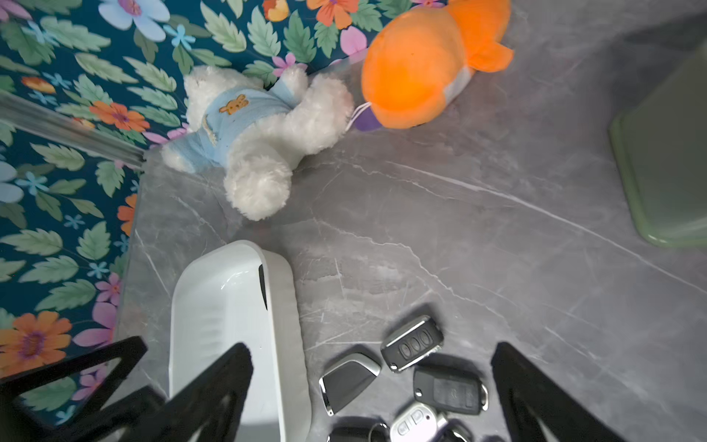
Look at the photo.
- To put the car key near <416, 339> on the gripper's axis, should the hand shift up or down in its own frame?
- Down
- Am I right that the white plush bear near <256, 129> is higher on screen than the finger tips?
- Yes
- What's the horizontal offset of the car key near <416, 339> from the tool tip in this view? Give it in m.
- Right: 0.056 metres
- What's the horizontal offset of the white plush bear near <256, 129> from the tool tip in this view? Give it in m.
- Left: 0.139 metres
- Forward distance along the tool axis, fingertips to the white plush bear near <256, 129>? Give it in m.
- 0.271 metres
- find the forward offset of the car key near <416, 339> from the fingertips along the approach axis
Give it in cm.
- 11.7 centimetres
